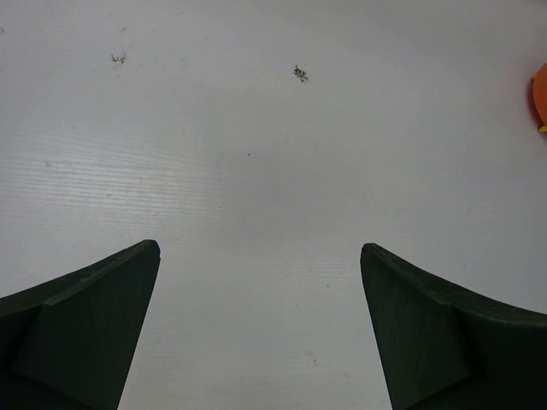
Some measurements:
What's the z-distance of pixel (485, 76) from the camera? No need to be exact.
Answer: roughly 48 cm
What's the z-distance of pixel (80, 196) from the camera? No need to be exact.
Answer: roughly 30 cm
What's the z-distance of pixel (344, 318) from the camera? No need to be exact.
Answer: roughly 34 cm
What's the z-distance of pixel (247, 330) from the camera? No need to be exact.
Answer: roughly 31 cm
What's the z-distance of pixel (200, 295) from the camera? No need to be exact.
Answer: roughly 31 cm
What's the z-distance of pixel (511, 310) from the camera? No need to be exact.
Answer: roughly 8 cm
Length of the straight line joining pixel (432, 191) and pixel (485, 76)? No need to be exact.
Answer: roughly 22 cm
